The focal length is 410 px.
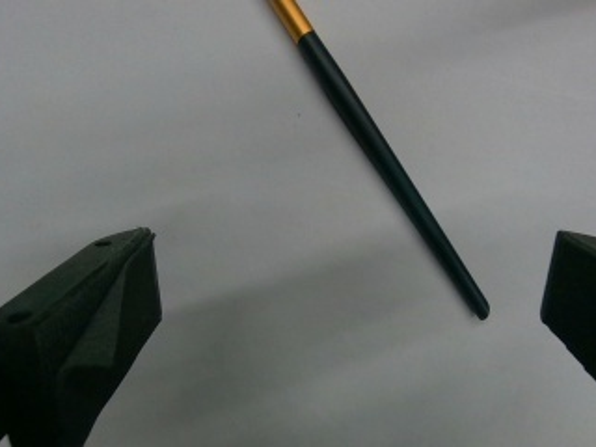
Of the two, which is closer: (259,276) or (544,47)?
(259,276)

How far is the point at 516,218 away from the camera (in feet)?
0.440

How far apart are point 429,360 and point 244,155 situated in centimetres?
8.6

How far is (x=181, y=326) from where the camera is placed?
117mm

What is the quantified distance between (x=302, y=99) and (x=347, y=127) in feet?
0.058

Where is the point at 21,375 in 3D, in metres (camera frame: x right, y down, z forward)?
(-0.038, 0.021, 0.057)

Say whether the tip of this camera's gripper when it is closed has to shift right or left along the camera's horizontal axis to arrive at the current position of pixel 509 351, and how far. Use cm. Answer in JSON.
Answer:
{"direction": "right", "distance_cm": 5.3}

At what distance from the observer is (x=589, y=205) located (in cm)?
13.8

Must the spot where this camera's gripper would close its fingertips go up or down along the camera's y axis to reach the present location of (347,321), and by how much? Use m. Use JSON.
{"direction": "down", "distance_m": 0.022}

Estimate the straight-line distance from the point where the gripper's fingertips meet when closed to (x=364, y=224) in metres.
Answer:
0.019

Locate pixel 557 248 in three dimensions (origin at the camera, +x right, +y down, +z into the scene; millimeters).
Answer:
(57, 6, 86)

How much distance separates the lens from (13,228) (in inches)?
4.66

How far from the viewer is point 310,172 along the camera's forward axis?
13.0cm

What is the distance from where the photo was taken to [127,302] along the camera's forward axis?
0.256 ft

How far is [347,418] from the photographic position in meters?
0.116

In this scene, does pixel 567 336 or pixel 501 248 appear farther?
pixel 501 248

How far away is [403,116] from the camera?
13.7cm

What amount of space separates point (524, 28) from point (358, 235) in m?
0.104

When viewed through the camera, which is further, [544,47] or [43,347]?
[544,47]

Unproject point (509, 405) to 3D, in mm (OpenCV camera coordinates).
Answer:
(65, 56, 122)

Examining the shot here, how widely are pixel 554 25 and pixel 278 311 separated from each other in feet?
0.490

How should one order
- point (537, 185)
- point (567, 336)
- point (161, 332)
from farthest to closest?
point (537, 185) → point (161, 332) → point (567, 336)

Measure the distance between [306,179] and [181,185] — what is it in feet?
0.127

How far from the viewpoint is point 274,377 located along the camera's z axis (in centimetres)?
11.7

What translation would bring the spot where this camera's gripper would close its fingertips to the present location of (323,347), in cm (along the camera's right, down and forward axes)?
(-0.6, 2.9, 0.7)

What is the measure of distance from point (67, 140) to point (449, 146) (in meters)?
0.123

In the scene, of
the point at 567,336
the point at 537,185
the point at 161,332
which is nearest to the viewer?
the point at 567,336
